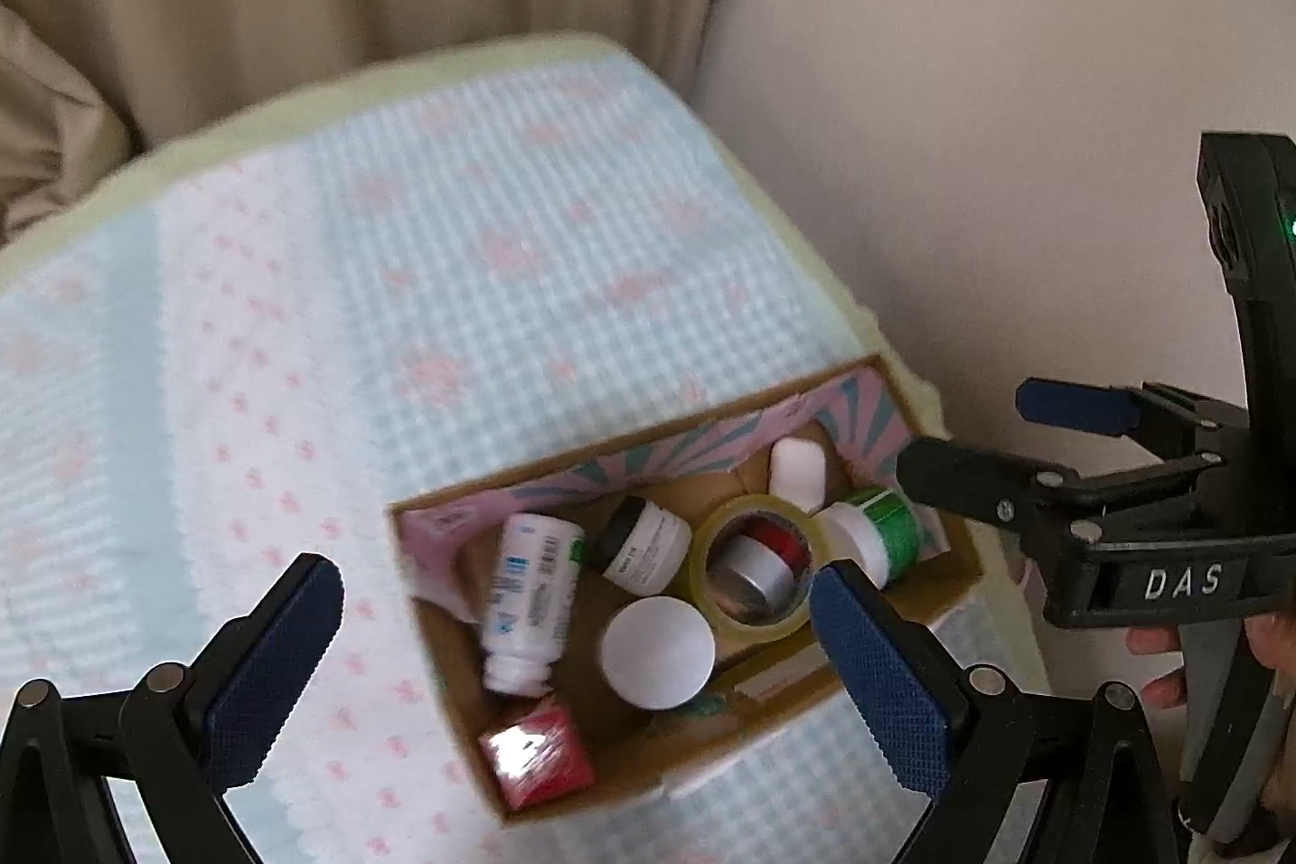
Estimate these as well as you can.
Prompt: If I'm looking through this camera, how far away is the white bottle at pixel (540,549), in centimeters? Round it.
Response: 30 centimeters

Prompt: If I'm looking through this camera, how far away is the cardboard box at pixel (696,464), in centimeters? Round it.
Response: 35 centimeters

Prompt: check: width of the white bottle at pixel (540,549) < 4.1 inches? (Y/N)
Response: Y

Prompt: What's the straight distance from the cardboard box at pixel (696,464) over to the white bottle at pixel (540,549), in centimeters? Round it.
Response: 12 centimeters

